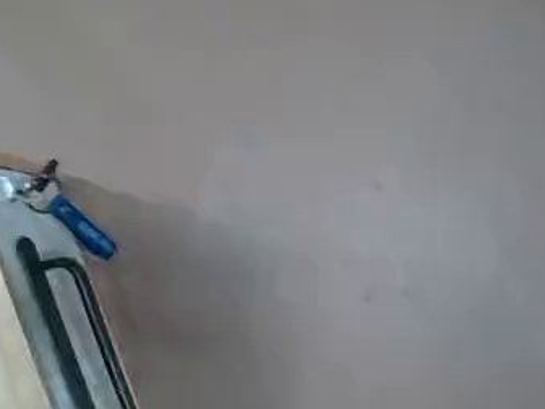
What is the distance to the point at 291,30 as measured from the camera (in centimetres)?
60.0

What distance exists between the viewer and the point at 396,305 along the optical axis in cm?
59.0

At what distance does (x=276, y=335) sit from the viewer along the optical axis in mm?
585

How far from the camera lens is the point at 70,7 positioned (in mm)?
593

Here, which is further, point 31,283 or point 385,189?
point 385,189

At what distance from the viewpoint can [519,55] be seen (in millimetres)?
606

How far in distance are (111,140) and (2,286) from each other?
0.797 ft

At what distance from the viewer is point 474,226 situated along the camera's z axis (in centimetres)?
59.6

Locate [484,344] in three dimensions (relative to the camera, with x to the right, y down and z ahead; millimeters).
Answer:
(198, 132, 591)

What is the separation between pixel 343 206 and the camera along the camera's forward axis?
0.594 metres

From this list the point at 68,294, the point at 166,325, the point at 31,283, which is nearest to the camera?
the point at 31,283

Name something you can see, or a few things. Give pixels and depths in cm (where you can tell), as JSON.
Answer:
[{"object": "black handle", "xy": [94, 370], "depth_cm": 45.9}, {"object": "blue tag", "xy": [80, 229], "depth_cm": 50.6}, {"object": "small hook", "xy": [47, 176]}]

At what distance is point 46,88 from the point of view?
1.932 ft

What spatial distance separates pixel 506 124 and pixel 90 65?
392 mm

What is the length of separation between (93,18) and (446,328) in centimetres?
44.0

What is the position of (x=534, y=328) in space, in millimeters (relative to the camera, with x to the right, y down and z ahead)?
(245, 117, 593)

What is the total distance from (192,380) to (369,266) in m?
0.198
